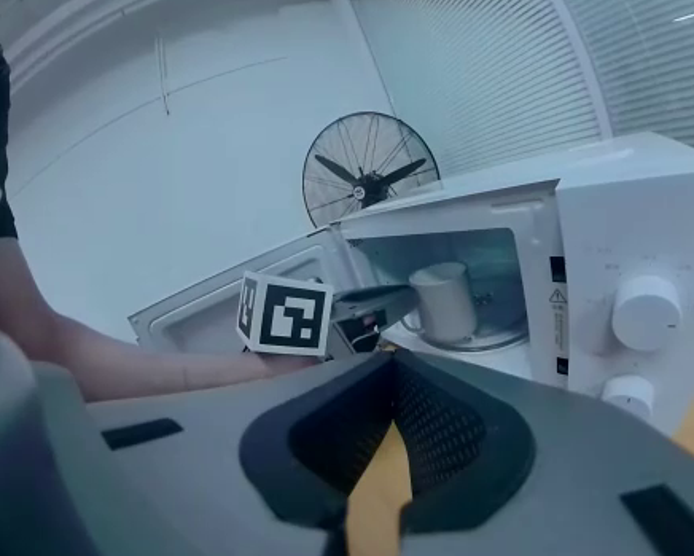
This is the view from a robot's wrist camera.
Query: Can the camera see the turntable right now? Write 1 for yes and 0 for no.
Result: 1
